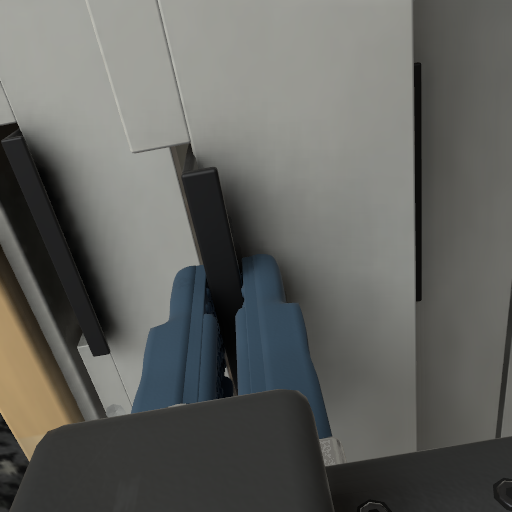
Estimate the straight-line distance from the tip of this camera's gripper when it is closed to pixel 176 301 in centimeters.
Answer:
2.7

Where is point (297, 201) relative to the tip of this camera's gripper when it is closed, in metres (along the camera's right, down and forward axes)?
(0.020, -0.029, -0.011)

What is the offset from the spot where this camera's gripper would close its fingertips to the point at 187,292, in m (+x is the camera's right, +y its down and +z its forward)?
(-0.012, -0.003, -0.021)

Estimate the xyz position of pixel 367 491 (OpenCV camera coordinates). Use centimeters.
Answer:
(1.5, 3.2, 6.6)

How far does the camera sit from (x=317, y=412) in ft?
0.30

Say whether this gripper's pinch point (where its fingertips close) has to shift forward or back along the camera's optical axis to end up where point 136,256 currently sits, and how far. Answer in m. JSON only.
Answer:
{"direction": "forward", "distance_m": 0.091}

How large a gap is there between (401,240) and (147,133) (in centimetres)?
8.4

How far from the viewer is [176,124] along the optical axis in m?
0.13

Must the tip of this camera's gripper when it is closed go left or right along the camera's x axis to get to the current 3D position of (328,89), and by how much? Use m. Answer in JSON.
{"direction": "right", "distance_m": 0.027}

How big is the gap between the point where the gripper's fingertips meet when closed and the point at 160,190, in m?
0.10

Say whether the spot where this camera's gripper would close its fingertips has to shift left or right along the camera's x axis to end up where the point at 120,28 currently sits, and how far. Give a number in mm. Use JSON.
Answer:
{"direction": "left", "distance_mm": 26}

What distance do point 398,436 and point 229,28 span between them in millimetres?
164

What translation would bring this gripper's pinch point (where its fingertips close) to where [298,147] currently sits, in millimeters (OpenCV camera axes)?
(20, -44, -19)

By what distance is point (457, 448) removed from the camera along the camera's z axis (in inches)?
2.72

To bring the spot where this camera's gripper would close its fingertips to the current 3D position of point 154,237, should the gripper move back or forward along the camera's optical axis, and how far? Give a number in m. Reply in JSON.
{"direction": "forward", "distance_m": 0.087}

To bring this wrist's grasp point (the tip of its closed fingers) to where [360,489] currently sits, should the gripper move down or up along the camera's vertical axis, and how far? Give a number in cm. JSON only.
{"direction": "down", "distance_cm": 1.8}

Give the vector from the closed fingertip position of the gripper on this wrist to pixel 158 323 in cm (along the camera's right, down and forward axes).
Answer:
(-4.6, 2.4, 11.2)

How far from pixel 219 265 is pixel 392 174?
5.7cm

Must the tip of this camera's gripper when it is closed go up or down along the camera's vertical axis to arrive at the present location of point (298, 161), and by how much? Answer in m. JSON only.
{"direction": "up", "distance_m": 0.040}

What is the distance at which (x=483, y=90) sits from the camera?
0.22m
